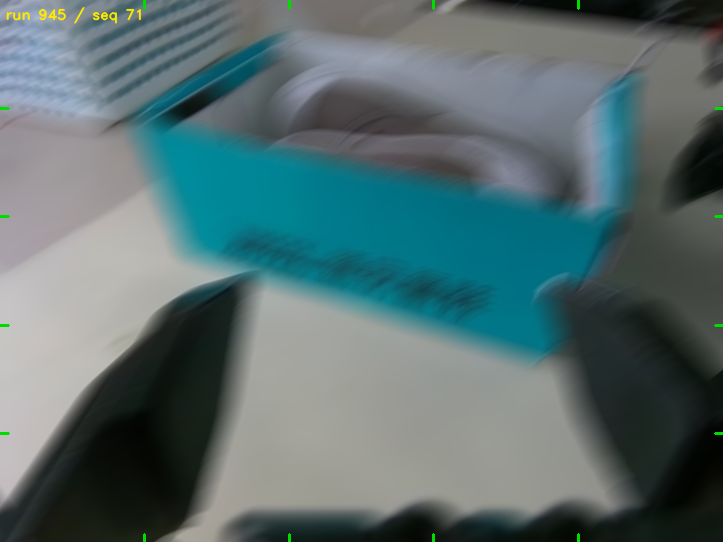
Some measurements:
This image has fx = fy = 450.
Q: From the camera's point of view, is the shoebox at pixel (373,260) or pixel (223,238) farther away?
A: Pixel (223,238).
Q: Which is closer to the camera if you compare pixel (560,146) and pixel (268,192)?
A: Pixel (268,192).
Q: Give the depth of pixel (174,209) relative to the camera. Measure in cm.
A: 21.9cm.
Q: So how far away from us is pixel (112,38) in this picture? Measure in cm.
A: 32.0cm.
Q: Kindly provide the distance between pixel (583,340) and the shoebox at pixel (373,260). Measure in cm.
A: 10.9cm.
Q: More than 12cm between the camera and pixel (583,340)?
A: Nope.
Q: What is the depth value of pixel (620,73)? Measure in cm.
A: 22.0cm.
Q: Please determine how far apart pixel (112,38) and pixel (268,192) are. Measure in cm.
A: 23.9cm.
